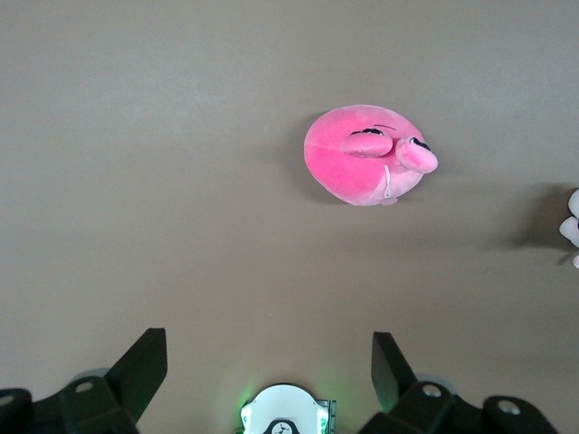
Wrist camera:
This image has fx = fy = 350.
TCP to the toy at <365, 155> along tool axis (centimetres) = 30
required lateral move for the toy at <365, 155> = right
the toy at <365, 155> offset above or below gripper aim (wrist camera) (centimetres; use signs: + is up) = 12
